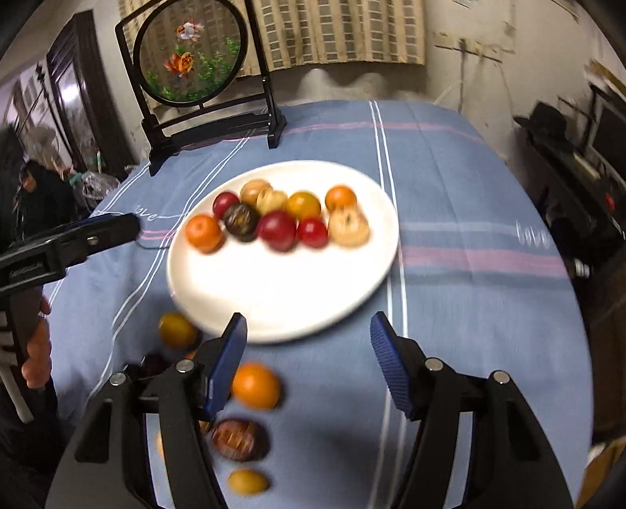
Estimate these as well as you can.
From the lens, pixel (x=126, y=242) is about 0.124 m away.
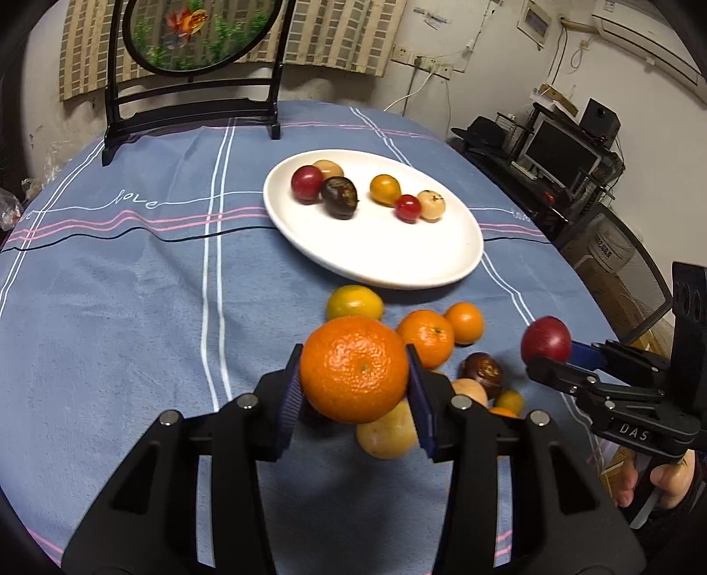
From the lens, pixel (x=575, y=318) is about 0.283 m away.
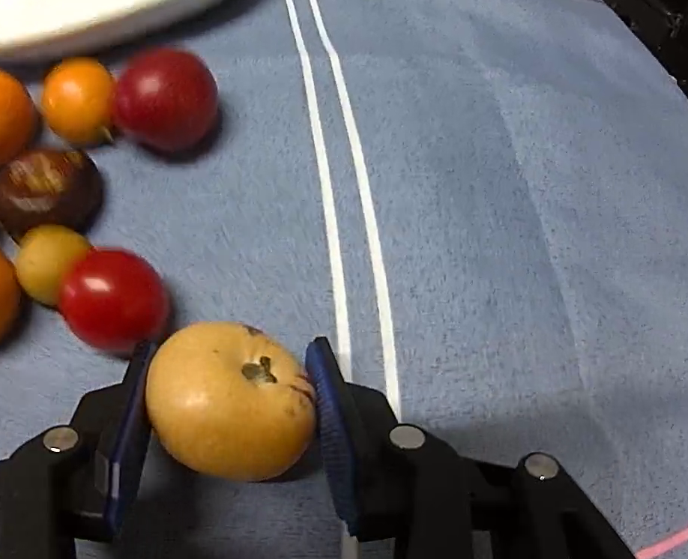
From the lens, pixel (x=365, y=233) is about 0.153 m away.
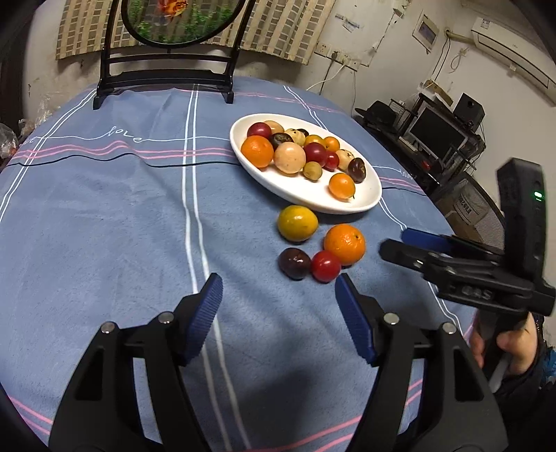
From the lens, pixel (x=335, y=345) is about 0.160 m away.
